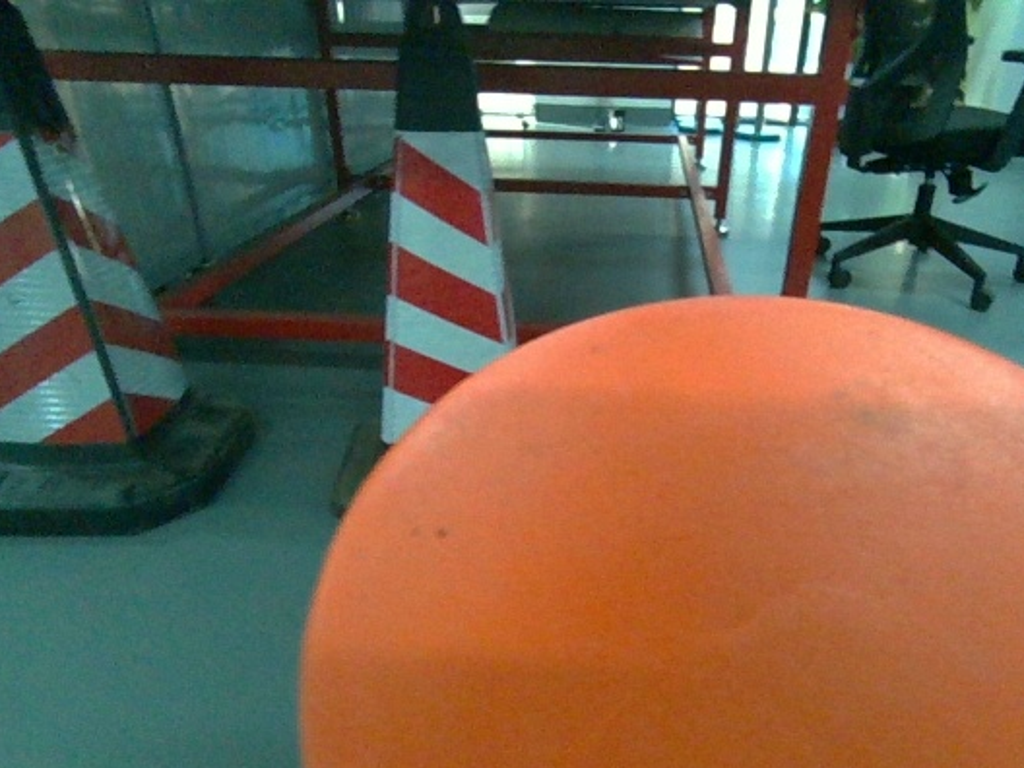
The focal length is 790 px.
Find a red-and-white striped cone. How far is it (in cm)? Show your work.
Location: (84, 377)
Endpoints: (108, 210), (108, 530)
Apparent size = 530 − 210 = 320 px
Actual size ≈ 44.8 cm
Distance from the camera = focal length × actual size ÷ apparent size = 790 × 44.8 ÷ 320 = 110.6 cm
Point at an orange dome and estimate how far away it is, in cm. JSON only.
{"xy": [747, 611], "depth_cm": 6.8}
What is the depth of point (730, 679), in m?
0.07
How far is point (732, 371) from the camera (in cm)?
8.9
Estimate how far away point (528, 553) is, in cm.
7.3
